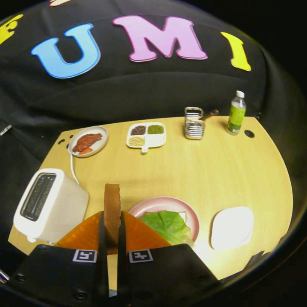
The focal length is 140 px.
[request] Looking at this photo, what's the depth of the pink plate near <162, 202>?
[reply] About 0.36 m
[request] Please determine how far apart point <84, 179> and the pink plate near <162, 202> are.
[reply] About 0.30 m
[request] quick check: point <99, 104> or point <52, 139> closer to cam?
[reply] Point <99, 104>
